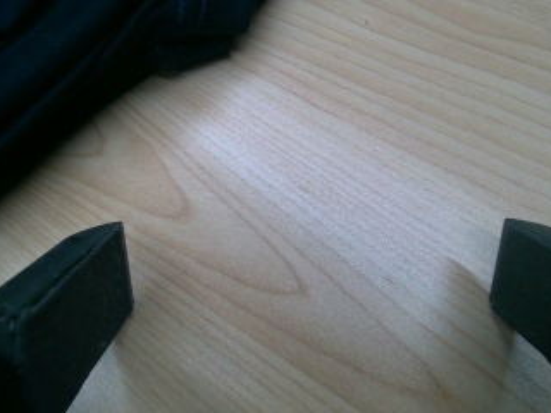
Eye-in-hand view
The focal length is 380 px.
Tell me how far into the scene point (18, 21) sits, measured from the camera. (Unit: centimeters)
About 10.2 cm.
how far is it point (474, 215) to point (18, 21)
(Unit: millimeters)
Roughly 139 mm in a straight line.
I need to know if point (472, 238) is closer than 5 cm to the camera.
no
